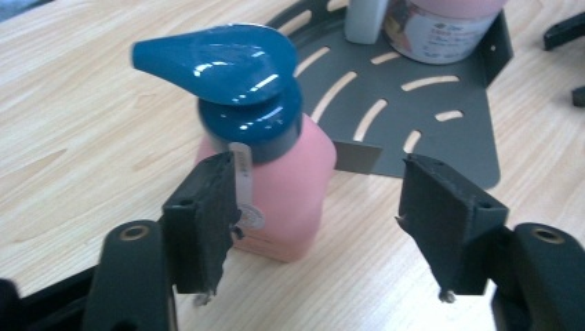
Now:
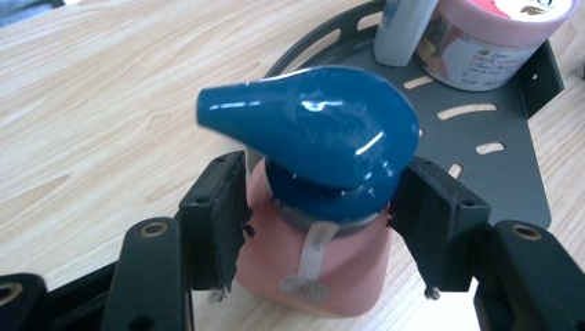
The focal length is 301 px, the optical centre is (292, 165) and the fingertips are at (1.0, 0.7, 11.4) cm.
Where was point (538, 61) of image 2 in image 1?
[494, 32]
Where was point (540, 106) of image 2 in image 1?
[495, 75]
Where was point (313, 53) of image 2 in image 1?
[287, 33]
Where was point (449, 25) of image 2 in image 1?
[407, 2]
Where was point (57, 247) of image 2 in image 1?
[57, 209]
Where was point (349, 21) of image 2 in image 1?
[318, 2]
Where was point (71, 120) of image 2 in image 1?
[67, 102]
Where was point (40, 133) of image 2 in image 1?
[40, 114]
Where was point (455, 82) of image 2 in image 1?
[419, 55]
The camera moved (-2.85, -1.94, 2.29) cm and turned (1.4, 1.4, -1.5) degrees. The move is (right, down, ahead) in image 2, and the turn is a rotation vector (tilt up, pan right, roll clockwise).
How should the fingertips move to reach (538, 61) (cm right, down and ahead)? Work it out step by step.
Match in image 1: (494, 32)
Lens distortion: small
Corrected for the turn = (494, 32) rotated by (-1.4, -1.4, 1.5) degrees = (485, 48)
Parallax in x = 485 - 538 = -53 px
Pixels from centre = 485 - 292 = 193 px
Depth = (focal length * move right - pixels from centre * move ahead) / parallax = (301 * (-2.85) - 193 * 2.29) / (-53) = (-857.85 - 441.97) / (-53) = -1299.82 / (-53) = 24.5 cm
Right of the camera ≈ 20.3 cm
Down from the camera ≈ -8.6 cm
From the fingertips = (right, down, depth) - fingertips = (20.3, -8.6, 24.5) - (1.0, 0.7, 11.4) = (19.3, -9.3, 13.1) cm
Between the fingers? no
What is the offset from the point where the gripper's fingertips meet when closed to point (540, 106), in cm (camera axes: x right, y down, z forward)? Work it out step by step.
Match in image 1: (495, 75)
Lens distortion: small
Corrected for the turn = (495, 75) rotated by (-1.4, -1.4, 1.5) degrees = (485, 89)
Parallax in x = 485 - 540 = -55 px
Pixels from centre = 485 - 292 = 193 px
Depth = (focal length * move right - pixels from centre * move ahead) / parallax = (301 * (-2.85) - 193 * 2.29) / (-55) = (-857.85 - 441.97) / (-55) = -1299.82 / (-55) = 23.6 cm
Right of the camera ≈ 19.7 cm
Down from the camera ≈ -4.7 cm
From the fingertips = (right, down, depth) - fingertips = (19.7, -4.7, 23.6) - (1.0, 0.7, 11.4) = (18.7, -5.4, 12.2) cm
Between the fingers? no
